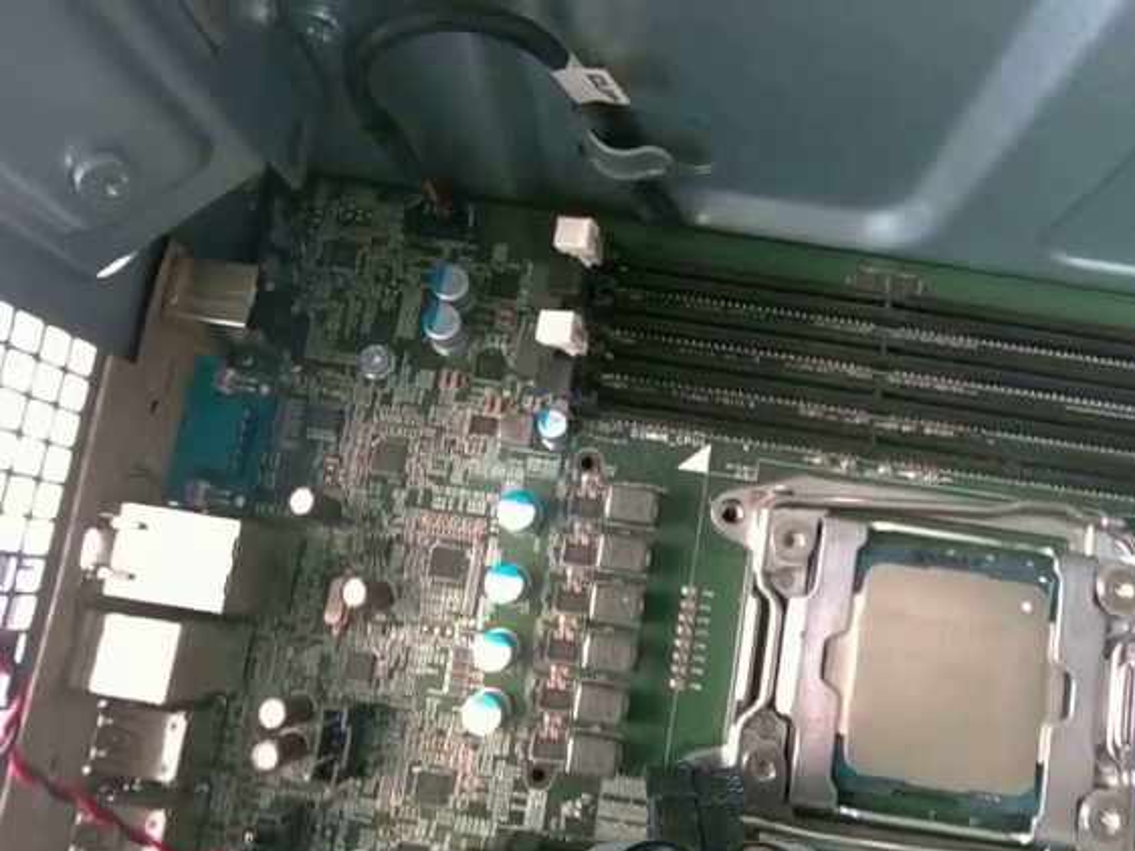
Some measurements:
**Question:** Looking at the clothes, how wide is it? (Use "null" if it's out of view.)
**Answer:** null

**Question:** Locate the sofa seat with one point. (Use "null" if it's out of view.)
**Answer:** null

